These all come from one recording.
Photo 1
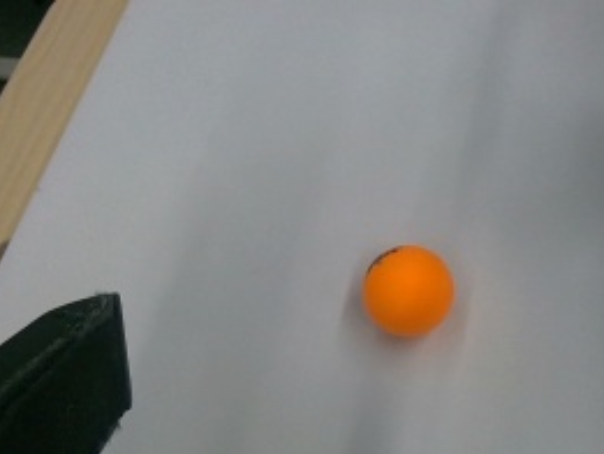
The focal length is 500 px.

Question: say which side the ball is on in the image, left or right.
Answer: Right

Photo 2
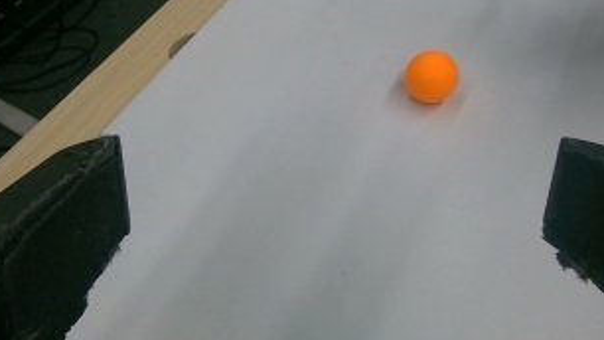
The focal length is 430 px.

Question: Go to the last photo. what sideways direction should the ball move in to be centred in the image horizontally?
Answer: Left

